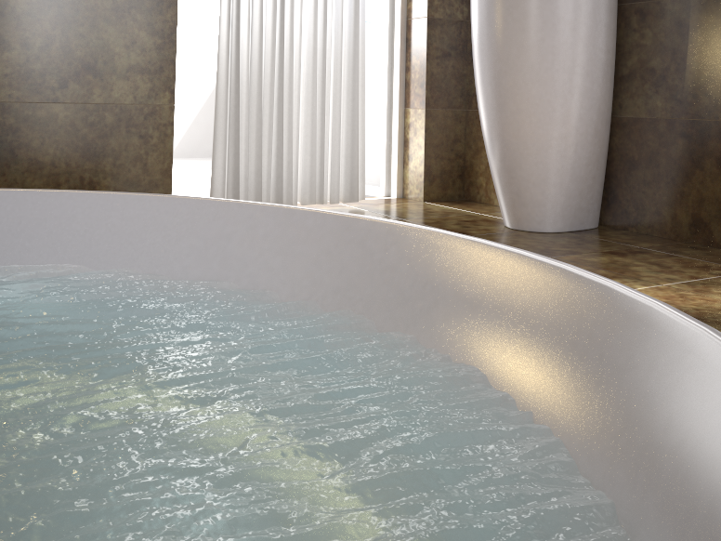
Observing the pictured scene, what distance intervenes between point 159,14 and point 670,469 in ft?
7.19

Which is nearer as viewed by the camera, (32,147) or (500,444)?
(500,444)

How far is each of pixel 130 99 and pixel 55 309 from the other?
143 centimetres

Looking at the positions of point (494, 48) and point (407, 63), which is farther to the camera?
point (407, 63)

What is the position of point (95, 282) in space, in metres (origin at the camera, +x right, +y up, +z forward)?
(-0.43, -0.02, 1.33)

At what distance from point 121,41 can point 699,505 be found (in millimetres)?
2207

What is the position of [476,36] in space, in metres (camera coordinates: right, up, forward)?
(0.36, 0.71, 2.42)

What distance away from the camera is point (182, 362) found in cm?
98

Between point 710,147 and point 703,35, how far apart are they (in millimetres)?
318

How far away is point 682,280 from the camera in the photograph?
1.90 meters

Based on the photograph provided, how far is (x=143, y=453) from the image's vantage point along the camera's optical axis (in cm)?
76

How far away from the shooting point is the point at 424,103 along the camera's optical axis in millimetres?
3051

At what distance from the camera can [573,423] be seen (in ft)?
2.67

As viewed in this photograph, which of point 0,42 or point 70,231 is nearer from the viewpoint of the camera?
point 70,231

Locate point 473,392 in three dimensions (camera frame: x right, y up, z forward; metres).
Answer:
(0.12, -0.13, 0.94)

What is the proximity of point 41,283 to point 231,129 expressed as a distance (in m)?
1.36

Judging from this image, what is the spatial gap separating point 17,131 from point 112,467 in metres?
1.84

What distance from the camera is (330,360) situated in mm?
1015

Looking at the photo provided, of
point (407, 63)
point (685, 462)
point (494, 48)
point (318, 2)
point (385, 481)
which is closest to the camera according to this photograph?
point (685, 462)

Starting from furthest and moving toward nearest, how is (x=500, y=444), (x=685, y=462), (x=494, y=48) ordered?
(x=494, y=48) → (x=500, y=444) → (x=685, y=462)

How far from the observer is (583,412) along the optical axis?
0.81 meters

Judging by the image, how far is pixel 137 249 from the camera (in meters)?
1.43

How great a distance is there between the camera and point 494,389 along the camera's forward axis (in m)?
0.96
